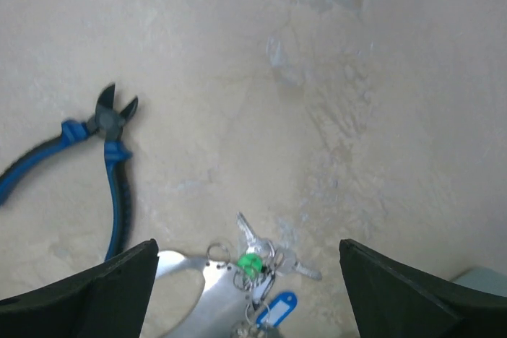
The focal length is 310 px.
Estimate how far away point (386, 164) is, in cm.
28.5
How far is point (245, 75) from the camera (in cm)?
26.1
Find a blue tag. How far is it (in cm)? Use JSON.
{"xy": [284, 303], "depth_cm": 30.3}
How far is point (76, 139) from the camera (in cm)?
24.9
